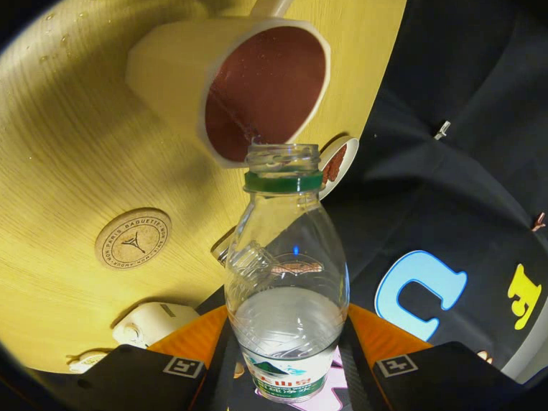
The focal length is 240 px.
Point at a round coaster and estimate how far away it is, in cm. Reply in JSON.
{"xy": [132, 238], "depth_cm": 21.5}
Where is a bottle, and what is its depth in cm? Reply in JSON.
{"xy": [286, 288], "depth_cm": 8.9}
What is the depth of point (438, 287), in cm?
58.9
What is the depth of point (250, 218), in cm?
9.4
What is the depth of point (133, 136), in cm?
15.1
